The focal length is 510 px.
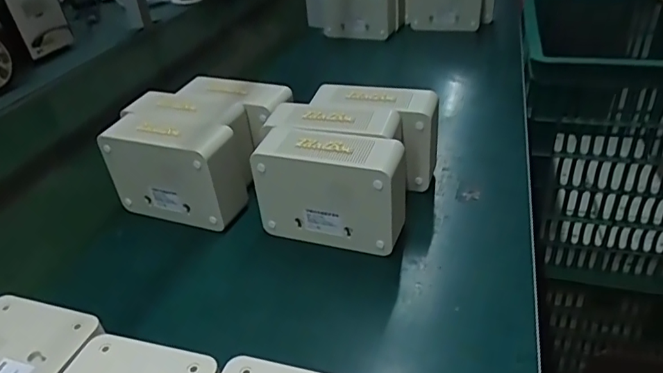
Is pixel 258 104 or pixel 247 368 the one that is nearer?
pixel 247 368

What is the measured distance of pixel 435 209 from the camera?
0.55 m

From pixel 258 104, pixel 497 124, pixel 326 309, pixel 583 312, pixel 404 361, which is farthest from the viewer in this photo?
pixel 583 312

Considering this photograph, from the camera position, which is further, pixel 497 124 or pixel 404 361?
pixel 497 124

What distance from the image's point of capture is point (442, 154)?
2.047ft

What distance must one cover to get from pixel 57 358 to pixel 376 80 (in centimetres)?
88.5

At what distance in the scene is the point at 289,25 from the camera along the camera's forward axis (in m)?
1.08

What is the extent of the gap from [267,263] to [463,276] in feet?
0.62

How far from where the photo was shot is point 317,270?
495 mm

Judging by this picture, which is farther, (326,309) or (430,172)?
(430,172)

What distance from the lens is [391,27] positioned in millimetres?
1016

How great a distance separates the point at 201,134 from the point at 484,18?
734mm

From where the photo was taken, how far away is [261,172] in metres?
0.49

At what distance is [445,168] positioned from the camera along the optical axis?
61.0 cm

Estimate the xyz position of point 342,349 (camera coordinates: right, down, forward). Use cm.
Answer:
(0.9, 13.4, 41.7)

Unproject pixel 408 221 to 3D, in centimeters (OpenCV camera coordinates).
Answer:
(8.0, 3.6, 53.0)

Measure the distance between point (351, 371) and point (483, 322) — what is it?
0.12 meters

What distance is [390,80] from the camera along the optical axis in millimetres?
1091

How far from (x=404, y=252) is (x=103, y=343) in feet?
0.90

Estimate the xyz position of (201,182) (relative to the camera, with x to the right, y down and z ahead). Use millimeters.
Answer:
(-131, -4, 509)

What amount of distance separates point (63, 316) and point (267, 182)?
0.671ft

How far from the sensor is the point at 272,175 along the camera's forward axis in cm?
48.6

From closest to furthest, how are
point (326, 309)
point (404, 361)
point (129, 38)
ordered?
point (404, 361) → point (326, 309) → point (129, 38)
